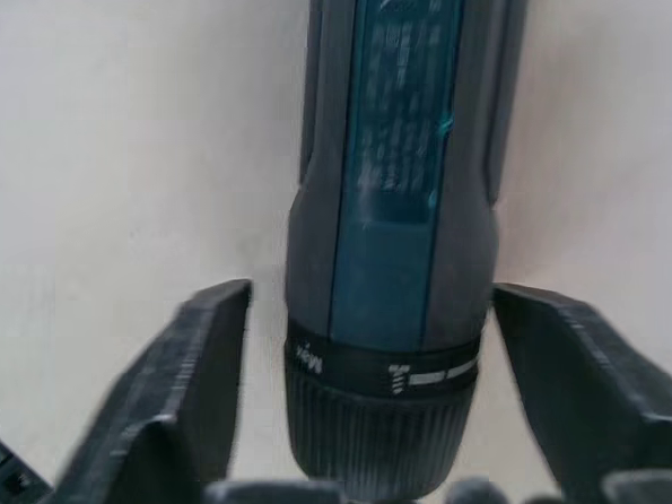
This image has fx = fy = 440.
How far does the camera sit from pixel (368,163) (millimetres)? Number only.
71

Report the depth value at pixel (456,416). Give it in millimetres. Number only.
87

Distance of pixel (254,59) from the lens (millimetres)? Number only.
88

Distance of pixel (647,61) from the lens (millimetres)? Number only.
80

Please report the distance between the lens and pixel (600,101). Give it in millimetres. Number only.
82

Tell me the distance between pixel (368,163) and pixel (498,176). Give it in millimetres. Number only.
27

Find the depth of pixel (305,271). Give it in millimetres. Number only.
83

